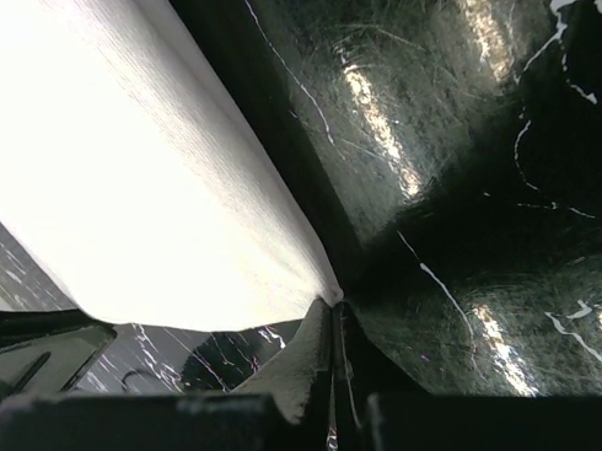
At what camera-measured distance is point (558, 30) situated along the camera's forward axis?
0.072 m

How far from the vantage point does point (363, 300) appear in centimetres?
14.5

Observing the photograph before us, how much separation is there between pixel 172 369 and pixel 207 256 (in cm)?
19.3

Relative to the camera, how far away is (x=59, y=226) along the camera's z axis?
21.5 cm

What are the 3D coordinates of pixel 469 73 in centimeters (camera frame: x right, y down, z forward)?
(3.0, -2.7, 8.5)

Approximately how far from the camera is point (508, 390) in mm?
128

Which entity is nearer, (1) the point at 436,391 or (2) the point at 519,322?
(2) the point at 519,322

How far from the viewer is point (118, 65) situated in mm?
122

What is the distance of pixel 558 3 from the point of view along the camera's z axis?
0.070 m

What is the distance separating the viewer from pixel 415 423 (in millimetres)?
32

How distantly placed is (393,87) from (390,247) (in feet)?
0.142

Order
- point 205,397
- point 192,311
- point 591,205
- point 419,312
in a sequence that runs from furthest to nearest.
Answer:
point 192,311
point 419,312
point 591,205
point 205,397

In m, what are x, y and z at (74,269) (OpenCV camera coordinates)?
(-0.110, 0.022, 0.241)

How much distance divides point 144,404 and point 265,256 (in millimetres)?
106

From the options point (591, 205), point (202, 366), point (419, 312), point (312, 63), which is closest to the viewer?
point (591, 205)

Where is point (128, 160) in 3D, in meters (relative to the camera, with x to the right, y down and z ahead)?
(-0.051, -0.019, 0.147)

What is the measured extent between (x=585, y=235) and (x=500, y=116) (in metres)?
0.028

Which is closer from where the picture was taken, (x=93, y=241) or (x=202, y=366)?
(x=93, y=241)

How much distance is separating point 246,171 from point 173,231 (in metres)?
0.048

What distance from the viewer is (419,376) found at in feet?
0.493

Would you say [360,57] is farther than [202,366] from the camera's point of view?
No

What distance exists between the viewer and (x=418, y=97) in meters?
0.094

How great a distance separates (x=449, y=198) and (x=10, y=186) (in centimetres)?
19.5
